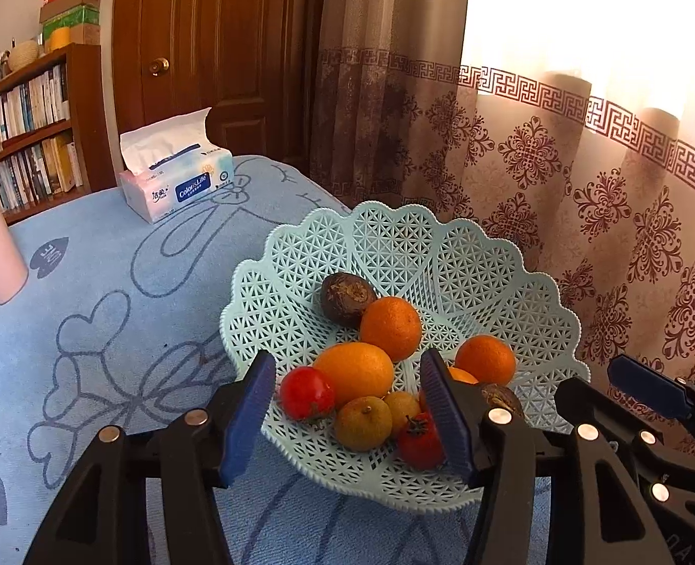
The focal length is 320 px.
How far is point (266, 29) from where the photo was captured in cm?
83.4

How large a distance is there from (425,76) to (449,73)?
2.57 inches

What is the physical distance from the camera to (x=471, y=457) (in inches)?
2.55

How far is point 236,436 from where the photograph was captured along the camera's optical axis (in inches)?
2.87

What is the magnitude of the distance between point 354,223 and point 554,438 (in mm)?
201

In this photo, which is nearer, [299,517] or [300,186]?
[299,517]

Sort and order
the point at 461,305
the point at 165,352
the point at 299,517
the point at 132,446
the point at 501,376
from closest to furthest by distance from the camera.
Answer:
1. the point at 132,446
2. the point at 299,517
3. the point at 501,376
4. the point at 165,352
5. the point at 461,305

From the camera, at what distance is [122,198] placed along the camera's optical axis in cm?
33.4

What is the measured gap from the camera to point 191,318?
20.8 cm

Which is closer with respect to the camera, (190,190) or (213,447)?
(213,447)

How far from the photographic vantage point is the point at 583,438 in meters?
0.058

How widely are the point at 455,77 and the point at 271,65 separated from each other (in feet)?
2.248

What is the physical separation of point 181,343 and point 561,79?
65.7cm

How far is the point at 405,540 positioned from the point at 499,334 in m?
0.153

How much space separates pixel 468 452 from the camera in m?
0.067

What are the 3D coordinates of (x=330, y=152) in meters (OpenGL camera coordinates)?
(-0.051, 0.390, -0.890)

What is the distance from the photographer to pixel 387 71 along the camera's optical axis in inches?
26.62

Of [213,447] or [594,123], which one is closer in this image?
[213,447]

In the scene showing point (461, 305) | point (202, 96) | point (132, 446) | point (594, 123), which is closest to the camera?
point (132, 446)

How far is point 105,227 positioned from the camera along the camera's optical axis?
282 millimetres

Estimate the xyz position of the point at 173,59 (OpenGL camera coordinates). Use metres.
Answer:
(-0.624, 0.791, -0.783)

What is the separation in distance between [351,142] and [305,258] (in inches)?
27.85

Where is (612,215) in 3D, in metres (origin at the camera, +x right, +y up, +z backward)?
(0.411, 0.101, -0.349)
